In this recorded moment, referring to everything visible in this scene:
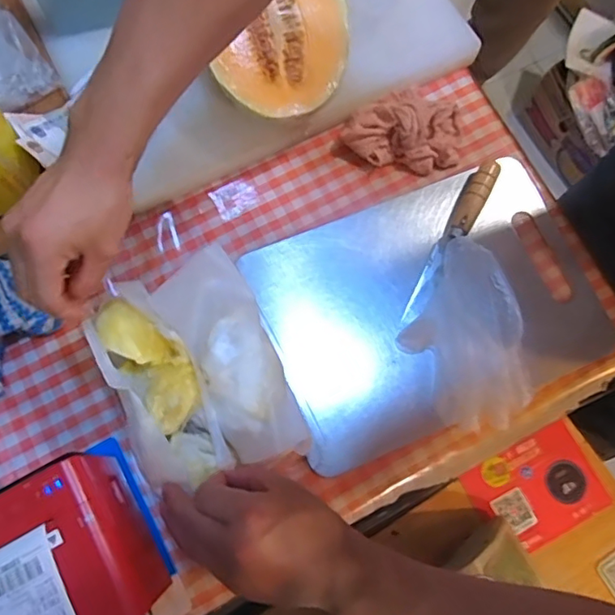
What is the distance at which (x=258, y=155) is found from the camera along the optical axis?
0.58m

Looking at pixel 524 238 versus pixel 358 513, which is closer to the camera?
pixel 358 513

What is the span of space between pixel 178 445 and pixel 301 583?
146mm

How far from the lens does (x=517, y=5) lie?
97.7cm

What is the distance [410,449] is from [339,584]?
0.17 meters

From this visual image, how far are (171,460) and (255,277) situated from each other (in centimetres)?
20.4

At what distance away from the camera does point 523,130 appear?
1548 millimetres

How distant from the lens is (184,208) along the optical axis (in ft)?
1.89

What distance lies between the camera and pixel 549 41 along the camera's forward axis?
1614 mm

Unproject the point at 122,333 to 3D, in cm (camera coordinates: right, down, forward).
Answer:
(-15.1, 2.1, 44.1)

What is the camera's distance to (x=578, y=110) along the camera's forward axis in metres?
1.31

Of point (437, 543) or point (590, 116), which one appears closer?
point (437, 543)

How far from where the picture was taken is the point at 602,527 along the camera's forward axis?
668 mm

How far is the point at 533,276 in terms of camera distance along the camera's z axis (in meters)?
0.57

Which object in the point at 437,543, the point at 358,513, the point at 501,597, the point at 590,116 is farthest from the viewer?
the point at 590,116

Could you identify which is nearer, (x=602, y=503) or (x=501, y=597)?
(x=501, y=597)

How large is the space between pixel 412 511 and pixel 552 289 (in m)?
0.32

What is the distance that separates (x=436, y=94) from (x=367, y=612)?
52.8cm

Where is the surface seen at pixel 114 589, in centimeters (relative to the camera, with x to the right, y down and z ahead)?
(-13.5, 19.7, 38.3)

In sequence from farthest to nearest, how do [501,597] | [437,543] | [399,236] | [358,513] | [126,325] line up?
[437,543]
[399,236]
[358,513]
[126,325]
[501,597]

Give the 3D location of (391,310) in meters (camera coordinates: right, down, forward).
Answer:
(0.086, 0.003, 0.551)

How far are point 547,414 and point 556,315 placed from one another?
3.98 inches

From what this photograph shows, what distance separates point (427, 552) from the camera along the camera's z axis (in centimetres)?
64.7
